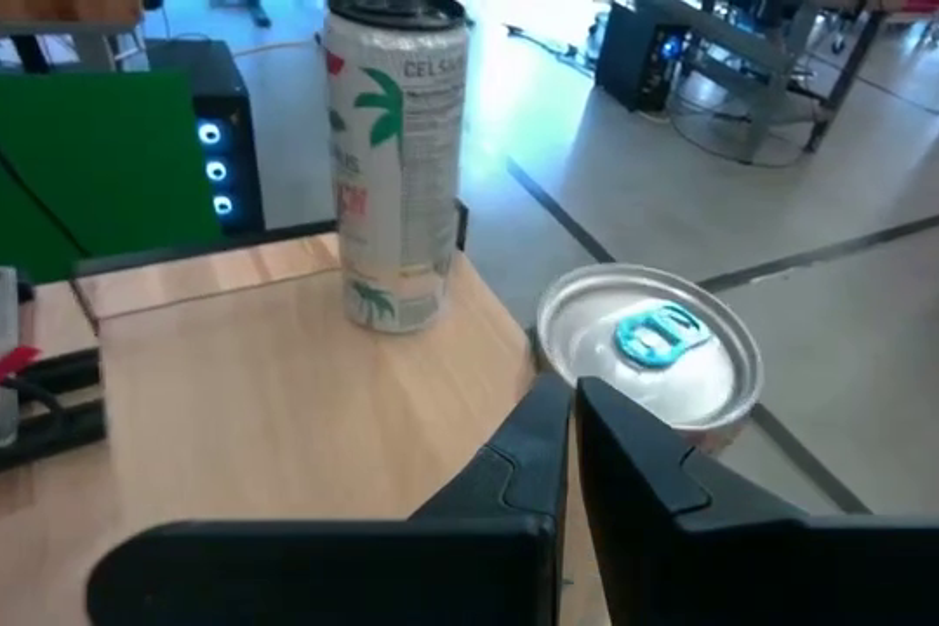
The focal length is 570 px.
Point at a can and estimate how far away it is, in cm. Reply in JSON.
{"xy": [395, 40], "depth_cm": 20.0}
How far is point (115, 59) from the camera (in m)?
1.164
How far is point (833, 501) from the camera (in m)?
1.441
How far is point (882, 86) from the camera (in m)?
4.080
